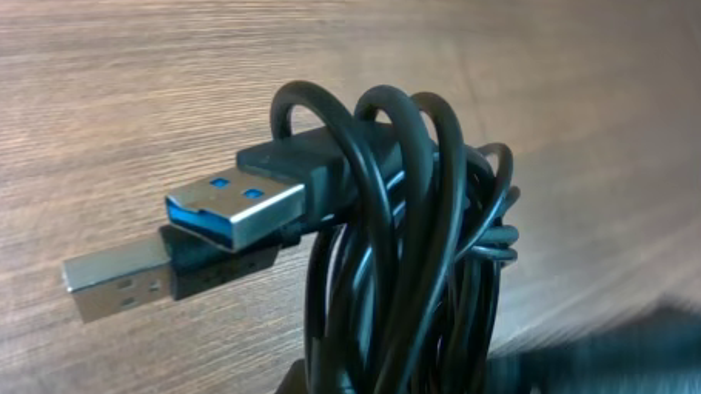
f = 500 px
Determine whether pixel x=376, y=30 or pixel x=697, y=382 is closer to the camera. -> pixel x=697, y=382
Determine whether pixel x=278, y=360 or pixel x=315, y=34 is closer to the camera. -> pixel x=278, y=360
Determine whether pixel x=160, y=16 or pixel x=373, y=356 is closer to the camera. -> pixel x=373, y=356
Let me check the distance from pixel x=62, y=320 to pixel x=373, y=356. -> 198 mm
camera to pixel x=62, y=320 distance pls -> 217 mm
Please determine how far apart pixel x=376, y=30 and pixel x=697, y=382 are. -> 300 mm
